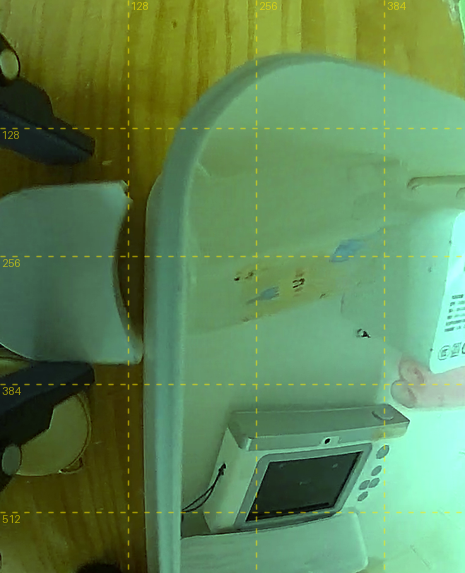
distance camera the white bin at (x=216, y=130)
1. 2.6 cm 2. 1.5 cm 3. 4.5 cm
3
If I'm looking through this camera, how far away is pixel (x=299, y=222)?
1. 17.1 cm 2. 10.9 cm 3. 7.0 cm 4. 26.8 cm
2
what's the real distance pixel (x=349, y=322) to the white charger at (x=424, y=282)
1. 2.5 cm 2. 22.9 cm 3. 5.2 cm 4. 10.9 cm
3
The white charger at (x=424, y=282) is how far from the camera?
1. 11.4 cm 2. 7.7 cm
1
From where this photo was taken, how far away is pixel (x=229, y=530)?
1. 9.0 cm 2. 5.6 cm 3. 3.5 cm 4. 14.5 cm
4
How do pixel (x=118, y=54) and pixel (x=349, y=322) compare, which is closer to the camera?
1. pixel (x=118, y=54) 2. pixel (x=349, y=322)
1
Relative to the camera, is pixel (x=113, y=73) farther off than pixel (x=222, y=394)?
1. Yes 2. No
2
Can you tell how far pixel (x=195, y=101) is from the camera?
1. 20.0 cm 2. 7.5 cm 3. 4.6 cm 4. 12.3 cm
4
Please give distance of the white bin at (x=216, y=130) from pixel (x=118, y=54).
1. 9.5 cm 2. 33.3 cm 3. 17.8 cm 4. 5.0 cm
1
